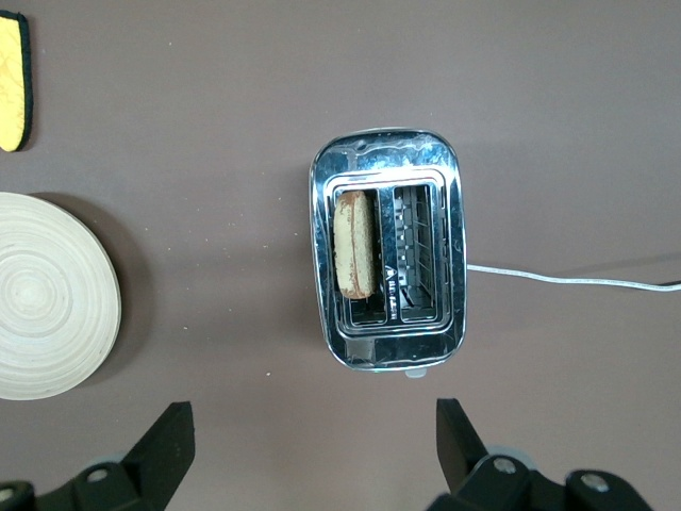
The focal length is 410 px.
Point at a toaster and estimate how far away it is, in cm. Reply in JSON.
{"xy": [408, 327], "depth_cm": 42.7}
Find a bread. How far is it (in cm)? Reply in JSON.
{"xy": [353, 217], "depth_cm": 39.3}
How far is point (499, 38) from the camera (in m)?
0.552
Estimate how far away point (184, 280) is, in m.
0.609
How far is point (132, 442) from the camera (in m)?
0.649
